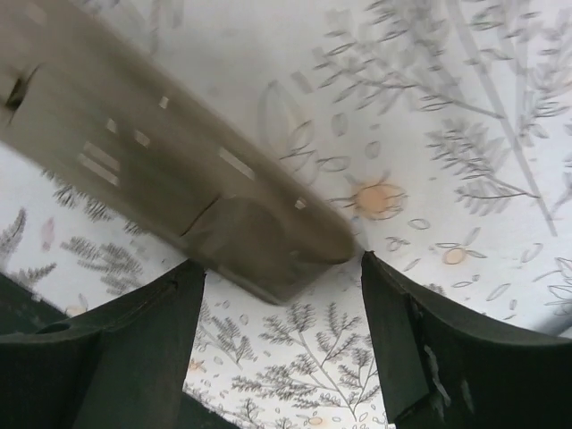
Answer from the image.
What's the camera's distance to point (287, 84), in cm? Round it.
11

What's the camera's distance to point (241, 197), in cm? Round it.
11

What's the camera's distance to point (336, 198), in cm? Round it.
13

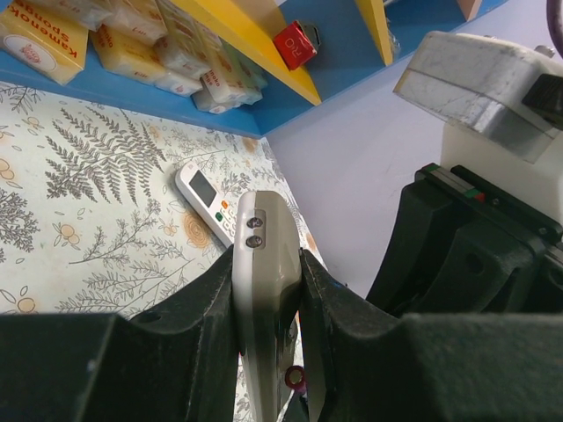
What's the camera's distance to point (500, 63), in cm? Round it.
9

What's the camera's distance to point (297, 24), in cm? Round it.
44

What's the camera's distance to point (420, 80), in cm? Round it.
11

